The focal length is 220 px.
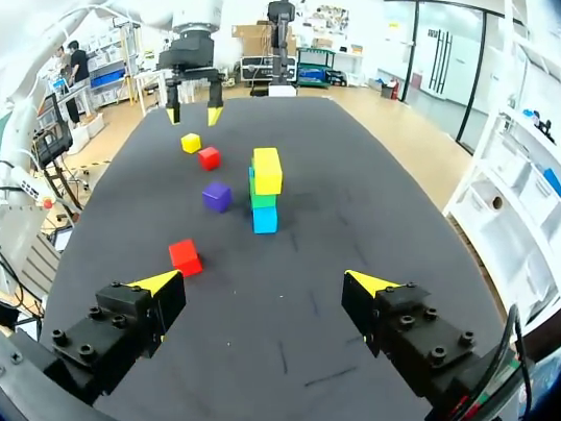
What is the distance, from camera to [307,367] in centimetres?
17.9

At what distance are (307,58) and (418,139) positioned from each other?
8.688 ft

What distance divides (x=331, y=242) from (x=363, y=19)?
206.99 inches

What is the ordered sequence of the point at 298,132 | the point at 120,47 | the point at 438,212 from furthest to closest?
the point at 120,47
the point at 298,132
the point at 438,212

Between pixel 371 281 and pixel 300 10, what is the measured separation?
480.1cm

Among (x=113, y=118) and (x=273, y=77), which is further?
(x=113, y=118)

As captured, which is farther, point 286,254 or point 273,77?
point 273,77

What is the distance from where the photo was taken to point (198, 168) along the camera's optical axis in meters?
0.399

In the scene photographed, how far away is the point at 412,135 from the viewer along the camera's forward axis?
8.100 feet

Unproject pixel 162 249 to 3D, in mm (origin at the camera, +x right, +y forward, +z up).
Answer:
(-160, 266, -55)

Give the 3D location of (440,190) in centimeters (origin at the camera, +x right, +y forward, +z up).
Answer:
(151.9, 168.2, 16.5)

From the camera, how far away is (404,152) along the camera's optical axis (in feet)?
6.887

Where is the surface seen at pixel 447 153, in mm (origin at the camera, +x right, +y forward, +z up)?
(2241, 2240, 710)

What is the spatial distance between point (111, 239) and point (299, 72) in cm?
426.5

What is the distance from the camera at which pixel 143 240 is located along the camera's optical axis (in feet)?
0.897

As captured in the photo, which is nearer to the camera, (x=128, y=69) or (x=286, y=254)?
(x=286, y=254)

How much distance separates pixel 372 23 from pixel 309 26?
1524 millimetres

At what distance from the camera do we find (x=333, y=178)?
395 mm

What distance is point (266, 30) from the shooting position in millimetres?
2833

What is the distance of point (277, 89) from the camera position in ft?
7.586

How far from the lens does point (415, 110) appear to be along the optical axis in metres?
3.375

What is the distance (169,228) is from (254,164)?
159mm

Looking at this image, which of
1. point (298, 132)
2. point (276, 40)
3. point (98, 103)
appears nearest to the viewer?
point (298, 132)
